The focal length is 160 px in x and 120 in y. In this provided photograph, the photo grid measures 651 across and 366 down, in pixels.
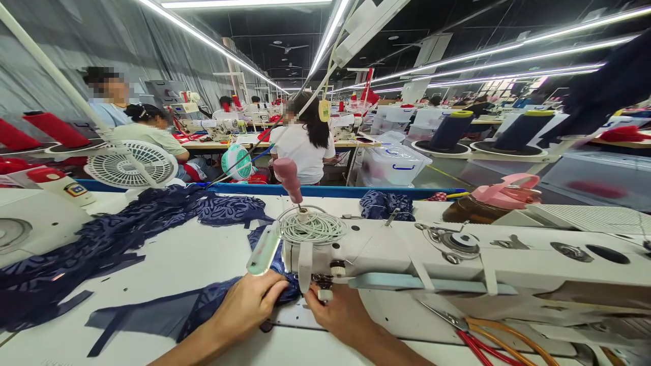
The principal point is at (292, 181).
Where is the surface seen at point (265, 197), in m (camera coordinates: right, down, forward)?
(-0.102, 0.079, 0.601)

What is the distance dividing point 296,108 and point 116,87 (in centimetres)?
146.9

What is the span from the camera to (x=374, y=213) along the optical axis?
45.8cm

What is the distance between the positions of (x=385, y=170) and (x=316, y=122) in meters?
0.88

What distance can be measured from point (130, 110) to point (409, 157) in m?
2.01

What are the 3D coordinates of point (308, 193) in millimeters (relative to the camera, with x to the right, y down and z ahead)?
(70, 65, 690)

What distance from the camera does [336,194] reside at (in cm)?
70.1

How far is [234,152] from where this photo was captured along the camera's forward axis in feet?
3.61

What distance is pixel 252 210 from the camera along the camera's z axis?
0.51 meters

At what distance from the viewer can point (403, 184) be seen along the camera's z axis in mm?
1483

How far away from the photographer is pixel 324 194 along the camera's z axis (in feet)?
2.28

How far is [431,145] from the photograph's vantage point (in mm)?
426

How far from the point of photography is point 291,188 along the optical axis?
15.1 cm

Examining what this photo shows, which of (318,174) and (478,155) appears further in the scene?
(318,174)

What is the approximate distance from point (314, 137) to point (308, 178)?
360mm

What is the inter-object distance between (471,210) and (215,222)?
0.74 meters

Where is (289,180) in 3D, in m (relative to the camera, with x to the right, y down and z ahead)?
(-0.003, -0.002, 0.143)

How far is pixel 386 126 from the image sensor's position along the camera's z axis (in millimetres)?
3924

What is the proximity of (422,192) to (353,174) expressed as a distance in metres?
1.45
